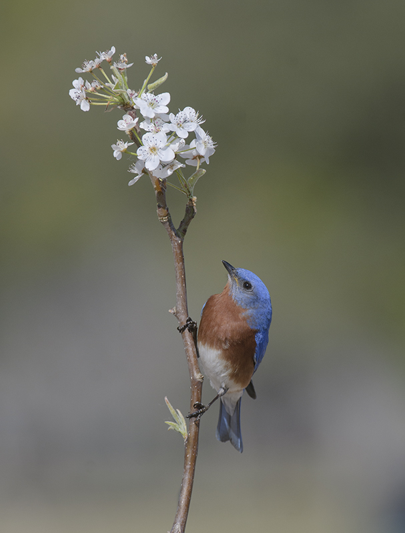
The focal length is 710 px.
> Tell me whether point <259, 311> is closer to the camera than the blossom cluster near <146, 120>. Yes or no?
No.
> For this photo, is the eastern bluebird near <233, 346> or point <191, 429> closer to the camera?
Point <191, 429>.
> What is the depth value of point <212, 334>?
62.1 cm.
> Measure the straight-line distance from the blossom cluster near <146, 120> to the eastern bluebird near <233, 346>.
24.2 cm.
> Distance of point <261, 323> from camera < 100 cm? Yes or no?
Yes.
